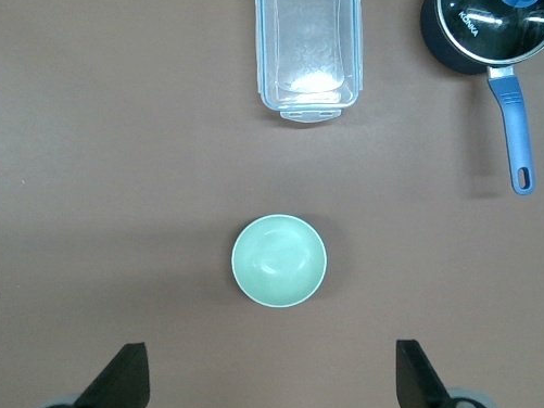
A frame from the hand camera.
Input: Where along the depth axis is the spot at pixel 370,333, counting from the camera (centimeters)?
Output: The spot at pixel 370,333 sits about 65.8 centimeters away.
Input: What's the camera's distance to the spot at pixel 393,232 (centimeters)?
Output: That's 64.7 centimeters.
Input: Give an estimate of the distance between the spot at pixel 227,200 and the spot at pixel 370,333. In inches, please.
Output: Close to 12.1 inches.
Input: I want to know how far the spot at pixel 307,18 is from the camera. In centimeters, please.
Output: About 59.4 centimeters.
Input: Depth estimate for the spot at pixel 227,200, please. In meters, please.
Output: It's 0.655 meters away.
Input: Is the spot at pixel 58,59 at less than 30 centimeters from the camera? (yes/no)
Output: no
